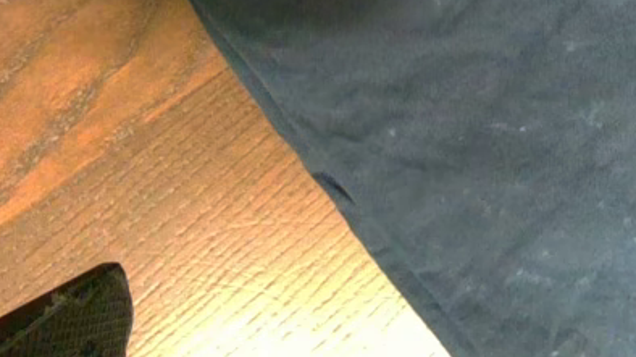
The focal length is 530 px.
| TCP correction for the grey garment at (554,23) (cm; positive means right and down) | (6.8, -1.7) |
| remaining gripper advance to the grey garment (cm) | 13.4 |
